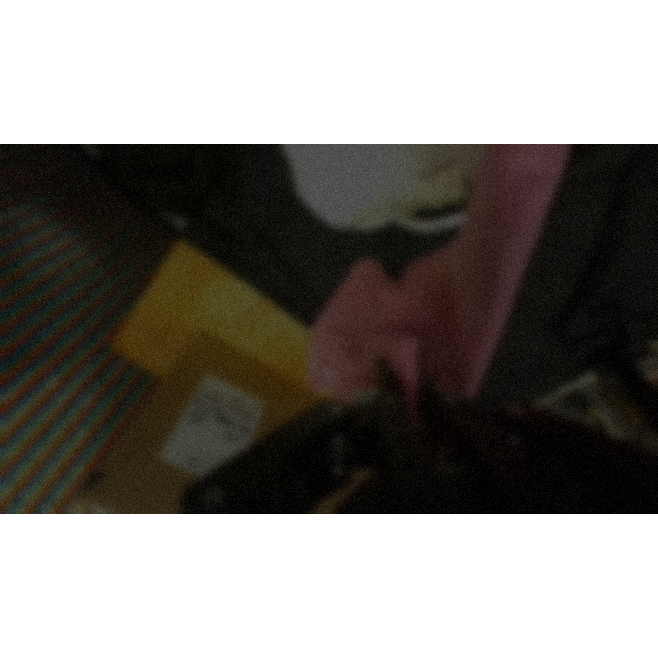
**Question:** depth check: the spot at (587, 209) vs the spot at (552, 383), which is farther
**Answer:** the spot at (552, 383)

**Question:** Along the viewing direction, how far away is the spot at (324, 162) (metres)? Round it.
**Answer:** 0.43 m

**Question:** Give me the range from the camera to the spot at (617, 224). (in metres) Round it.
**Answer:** 0.45 m

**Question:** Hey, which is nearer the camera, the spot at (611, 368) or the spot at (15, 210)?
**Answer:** the spot at (611, 368)

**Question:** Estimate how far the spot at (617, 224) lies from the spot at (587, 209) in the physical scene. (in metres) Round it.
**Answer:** 0.04 m

